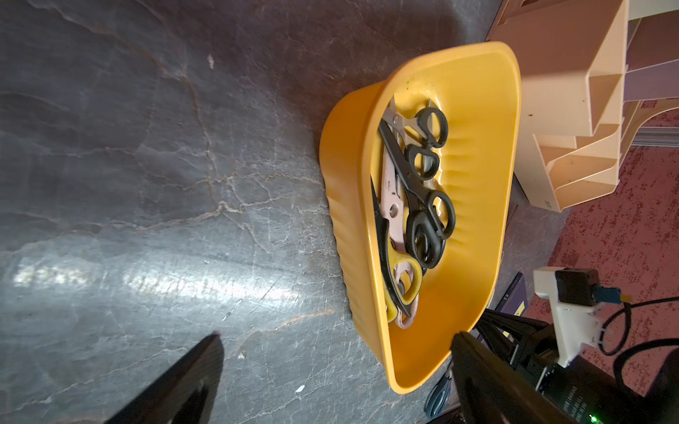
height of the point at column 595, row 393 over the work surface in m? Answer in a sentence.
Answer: Relative to the work surface, the height of the point at column 595, row 393 is 0.157 m.
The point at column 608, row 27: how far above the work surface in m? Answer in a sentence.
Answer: Relative to the work surface, the height of the point at column 608, row 27 is 0.094 m.
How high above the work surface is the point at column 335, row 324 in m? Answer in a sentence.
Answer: Measured up from the work surface, the point at column 335, row 324 is at 0.000 m.
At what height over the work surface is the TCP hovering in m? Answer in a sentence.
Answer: The tool tip's height over the work surface is 0.090 m.
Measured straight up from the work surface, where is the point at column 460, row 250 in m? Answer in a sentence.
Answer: The point at column 460, row 250 is 0.028 m above the work surface.
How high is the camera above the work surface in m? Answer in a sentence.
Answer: The lens's height over the work surface is 0.151 m.
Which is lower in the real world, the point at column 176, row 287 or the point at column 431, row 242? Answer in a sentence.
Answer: The one that's lower is the point at column 176, row 287.
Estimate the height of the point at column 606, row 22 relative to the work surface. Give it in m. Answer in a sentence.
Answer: The point at column 606, row 22 is 0.091 m above the work surface.
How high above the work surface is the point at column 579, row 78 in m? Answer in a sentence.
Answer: Measured up from the work surface, the point at column 579, row 78 is at 0.089 m.
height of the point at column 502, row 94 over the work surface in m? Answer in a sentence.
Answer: Relative to the work surface, the height of the point at column 502, row 94 is 0.057 m.
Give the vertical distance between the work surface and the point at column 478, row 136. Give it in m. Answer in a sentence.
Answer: Relative to the work surface, the height of the point at column 478, row 136 is 0.038 m.
